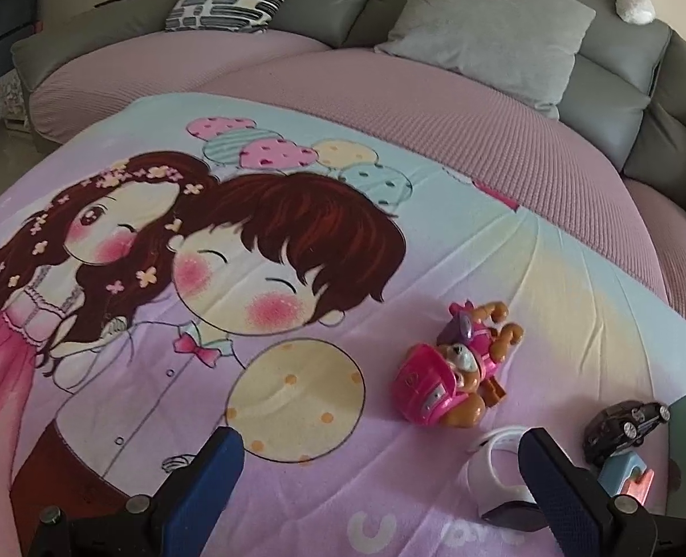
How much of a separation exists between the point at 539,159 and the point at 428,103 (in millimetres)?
173

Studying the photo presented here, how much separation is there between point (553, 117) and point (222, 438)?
77.5 centimetres

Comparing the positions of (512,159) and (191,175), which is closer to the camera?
(191,175)

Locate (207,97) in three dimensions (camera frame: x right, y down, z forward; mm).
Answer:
(-168, -227, 369)

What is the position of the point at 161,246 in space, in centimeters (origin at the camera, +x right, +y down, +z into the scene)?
(-11.3, -2.4, 19.8)

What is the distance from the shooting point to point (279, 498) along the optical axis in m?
0.12

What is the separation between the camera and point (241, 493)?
0.12 m

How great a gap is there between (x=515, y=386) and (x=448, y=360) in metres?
0.06

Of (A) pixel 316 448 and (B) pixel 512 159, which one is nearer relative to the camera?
(A) pixel 316 448

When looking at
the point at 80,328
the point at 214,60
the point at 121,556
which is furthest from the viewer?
the point at 214,60

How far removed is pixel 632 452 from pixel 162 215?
324 mm

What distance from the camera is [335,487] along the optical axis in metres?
0.13

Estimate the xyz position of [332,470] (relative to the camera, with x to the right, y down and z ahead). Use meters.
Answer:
(-0.006, 0.082, 0.134)

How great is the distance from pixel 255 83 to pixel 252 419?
1.513 ft

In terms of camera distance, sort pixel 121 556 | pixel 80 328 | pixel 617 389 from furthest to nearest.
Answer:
pixel 617 389 > pixel 80 328 > pixel 121 556

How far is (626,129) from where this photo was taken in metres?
0.60

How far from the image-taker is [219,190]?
235mm

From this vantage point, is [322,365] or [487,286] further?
[487,286]

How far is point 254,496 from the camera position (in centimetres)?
12.2

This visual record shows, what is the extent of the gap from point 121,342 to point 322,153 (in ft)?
0.70

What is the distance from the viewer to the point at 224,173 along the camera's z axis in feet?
0.82

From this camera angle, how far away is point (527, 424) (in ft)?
0.51

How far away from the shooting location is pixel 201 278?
0.618ft
